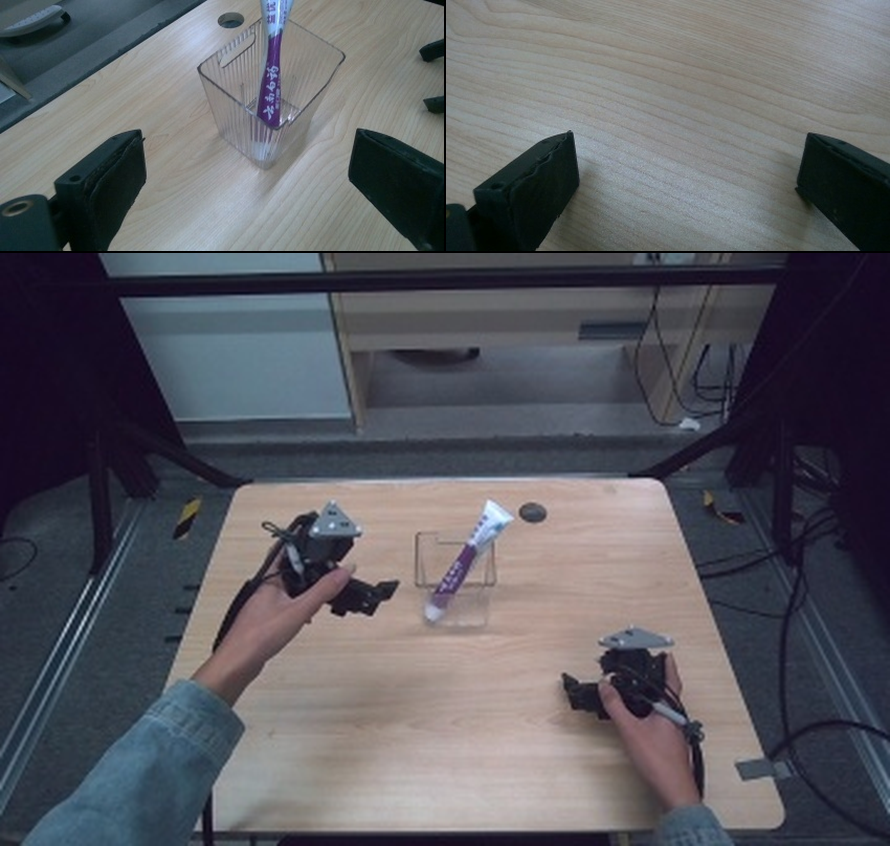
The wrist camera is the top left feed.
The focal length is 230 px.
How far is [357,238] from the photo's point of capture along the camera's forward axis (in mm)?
221

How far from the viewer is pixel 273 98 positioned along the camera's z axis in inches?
8.95

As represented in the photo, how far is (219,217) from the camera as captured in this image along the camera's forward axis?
241 millimetres

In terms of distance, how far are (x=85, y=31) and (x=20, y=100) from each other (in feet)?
1.829

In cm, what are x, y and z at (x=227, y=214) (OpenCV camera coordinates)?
(0.7, 9.6, 24.2)

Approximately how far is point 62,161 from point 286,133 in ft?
0.922

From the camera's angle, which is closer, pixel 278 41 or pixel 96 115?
pixel 278 41

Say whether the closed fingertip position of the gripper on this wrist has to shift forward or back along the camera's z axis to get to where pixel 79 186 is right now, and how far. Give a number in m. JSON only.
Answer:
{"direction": "back", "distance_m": 0.057}

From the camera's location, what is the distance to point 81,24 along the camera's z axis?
1.456 meters

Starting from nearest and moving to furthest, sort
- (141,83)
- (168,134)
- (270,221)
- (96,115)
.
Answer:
(270,221) → (168,134) → (96,115) → (141,83)

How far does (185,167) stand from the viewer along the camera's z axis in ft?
0.897

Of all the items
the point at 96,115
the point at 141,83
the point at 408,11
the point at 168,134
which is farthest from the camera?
the point at 408,11

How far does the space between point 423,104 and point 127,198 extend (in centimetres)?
36.9

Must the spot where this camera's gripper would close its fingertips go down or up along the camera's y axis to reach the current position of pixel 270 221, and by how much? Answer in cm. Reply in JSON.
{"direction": "down", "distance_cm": 9.4}

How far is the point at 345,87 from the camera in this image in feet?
1.036

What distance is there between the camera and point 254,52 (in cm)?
24.5

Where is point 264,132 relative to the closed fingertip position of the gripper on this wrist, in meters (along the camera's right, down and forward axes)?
(0.027, 0.000, 0.083)

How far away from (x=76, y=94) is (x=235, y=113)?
278 millimetres

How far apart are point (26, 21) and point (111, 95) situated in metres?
1.515

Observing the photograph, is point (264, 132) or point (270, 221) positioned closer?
point (264, 132)

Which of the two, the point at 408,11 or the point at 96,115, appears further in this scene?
the point at 408,11

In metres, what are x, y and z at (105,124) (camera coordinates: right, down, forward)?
(-0.162, 0.000, 0.316)

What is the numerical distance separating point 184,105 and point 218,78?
108 mm

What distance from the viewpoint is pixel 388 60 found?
13.22 inches

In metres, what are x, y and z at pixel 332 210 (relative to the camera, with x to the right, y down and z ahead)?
(0.117, 0.090, 0.236)

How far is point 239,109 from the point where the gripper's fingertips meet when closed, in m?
0.088

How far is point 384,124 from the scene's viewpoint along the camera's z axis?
281 millimetres
